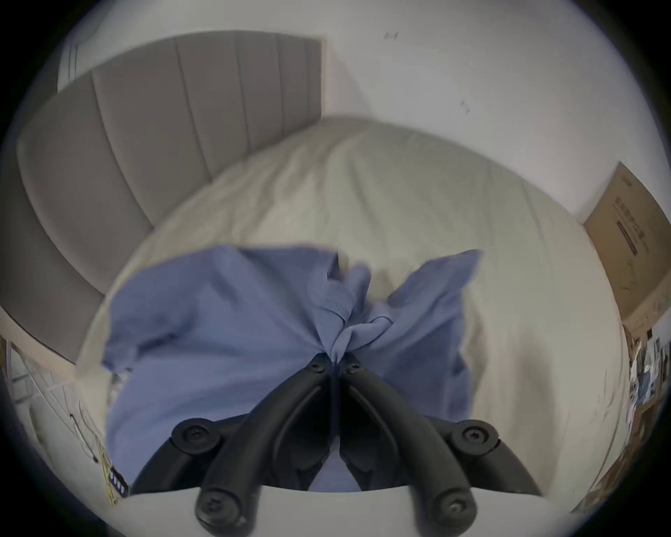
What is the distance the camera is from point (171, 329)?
0.574 feet

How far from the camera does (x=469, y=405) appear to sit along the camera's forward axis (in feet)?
0.459

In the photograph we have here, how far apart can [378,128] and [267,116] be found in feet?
1.537

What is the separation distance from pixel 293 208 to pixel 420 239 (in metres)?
0.205

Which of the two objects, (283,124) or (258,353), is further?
(283,124)

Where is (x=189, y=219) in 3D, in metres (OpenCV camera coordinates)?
(-0.271, -0.094, 0.298)

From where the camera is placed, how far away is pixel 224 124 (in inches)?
12.99

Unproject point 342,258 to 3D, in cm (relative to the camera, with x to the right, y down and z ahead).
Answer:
(0.9, -1.4, 25.0)

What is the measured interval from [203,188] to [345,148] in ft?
1.240

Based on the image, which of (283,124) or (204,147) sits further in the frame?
(283,124)

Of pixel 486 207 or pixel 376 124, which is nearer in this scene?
pixel 486 207

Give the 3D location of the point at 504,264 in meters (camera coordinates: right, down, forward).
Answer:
(0.287, -0.009, 0.258)

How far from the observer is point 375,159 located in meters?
0.445

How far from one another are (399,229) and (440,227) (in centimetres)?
7.8

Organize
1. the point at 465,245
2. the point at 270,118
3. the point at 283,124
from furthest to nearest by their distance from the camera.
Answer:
the point at 283,124, the point at 270,118, the point at 465,245

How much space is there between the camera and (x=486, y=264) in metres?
0.255

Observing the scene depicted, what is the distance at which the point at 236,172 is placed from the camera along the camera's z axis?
0.403m

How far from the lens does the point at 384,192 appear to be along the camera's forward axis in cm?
34.9

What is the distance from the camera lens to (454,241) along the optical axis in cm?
28.1

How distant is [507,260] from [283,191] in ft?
1.391

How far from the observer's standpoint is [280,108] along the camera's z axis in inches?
18.65

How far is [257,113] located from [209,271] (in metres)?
0.471

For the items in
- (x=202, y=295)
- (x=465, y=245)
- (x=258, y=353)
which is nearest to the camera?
(x=258, y=353)
